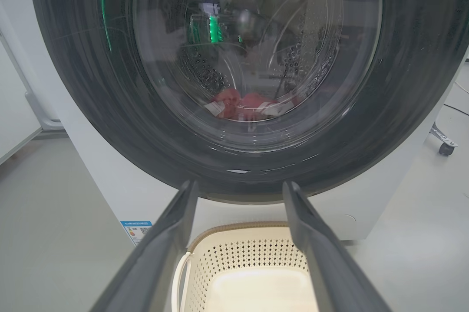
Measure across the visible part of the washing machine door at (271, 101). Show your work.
Physical span ≈ 44.4 cm
Endpoints: (74, 101), (436, 101)
Span in the image = 436 - 74 = 362 px
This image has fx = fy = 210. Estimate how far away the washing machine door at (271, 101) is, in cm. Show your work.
Distance from the camera = focal length · physical span / span in the image = 210 · 44.4 / 362 = 25.8 cm
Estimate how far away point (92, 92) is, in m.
0.240
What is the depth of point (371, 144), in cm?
29.2
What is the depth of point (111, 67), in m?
0.247
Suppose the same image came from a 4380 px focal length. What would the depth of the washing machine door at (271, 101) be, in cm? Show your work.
Distance from the camera = focal length · physical span / span in the image = 4380 · 44.4 / 362 = 537.2 cm
